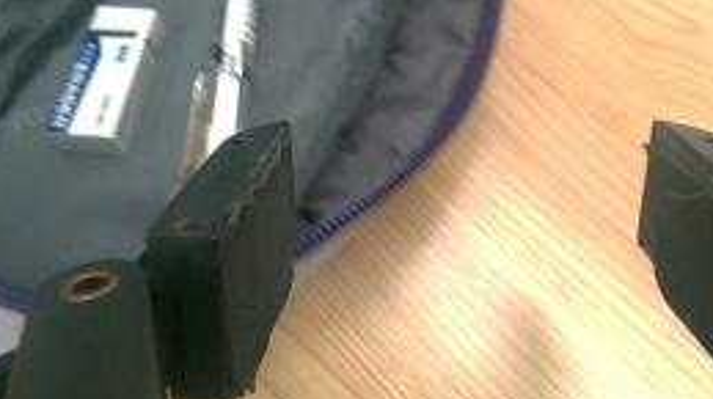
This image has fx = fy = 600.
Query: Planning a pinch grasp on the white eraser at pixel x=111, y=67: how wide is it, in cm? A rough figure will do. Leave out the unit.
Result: 2
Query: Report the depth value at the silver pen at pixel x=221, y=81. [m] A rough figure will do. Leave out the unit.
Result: 0.16
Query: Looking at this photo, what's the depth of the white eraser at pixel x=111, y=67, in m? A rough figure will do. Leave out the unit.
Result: 0.16
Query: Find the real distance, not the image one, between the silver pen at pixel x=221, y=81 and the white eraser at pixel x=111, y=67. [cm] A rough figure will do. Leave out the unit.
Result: 3
